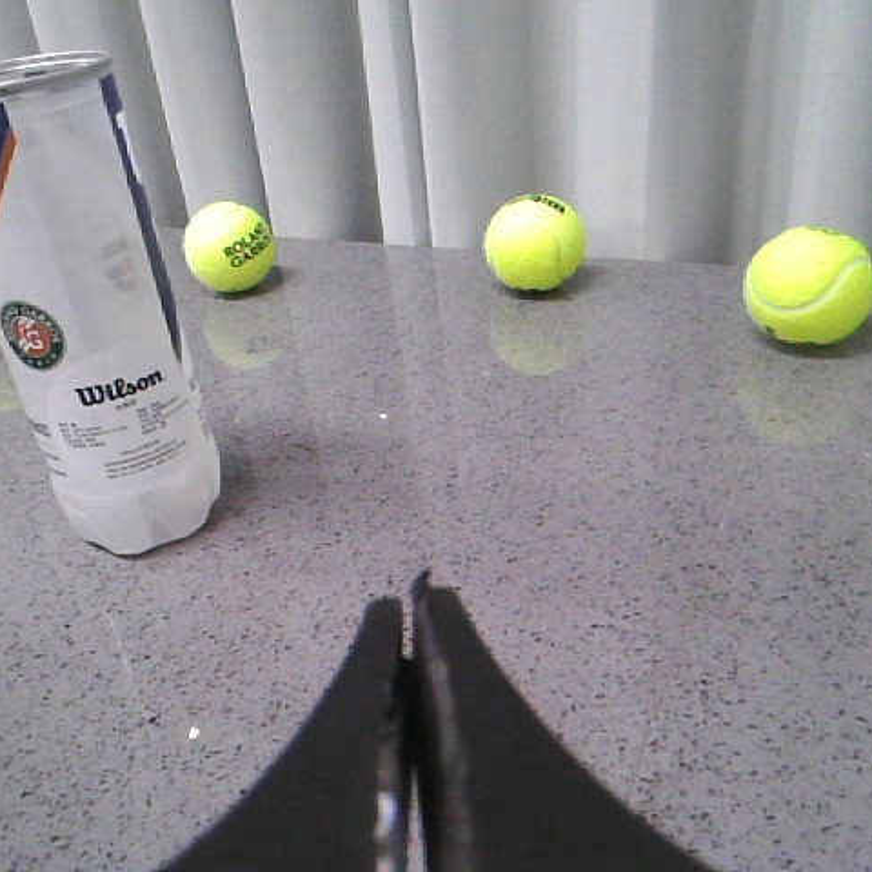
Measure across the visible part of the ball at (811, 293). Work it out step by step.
True size ≈ 6.4 cm
Edges: (811, 227), (811, 344)
Apparent size = 344 − 227 = 117 px
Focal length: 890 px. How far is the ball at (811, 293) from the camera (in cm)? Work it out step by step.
Depth = focal length × true size / apparent size = 890 × 6.4 / 117 = 48.7 cm
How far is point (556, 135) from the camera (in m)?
0.67
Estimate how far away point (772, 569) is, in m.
0.36
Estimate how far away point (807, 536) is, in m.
0.38
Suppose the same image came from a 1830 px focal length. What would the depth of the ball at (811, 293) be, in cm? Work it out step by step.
Depth = focal length × true size / apparent size = 1830 × 6.4 / 117 = 100.1 cm
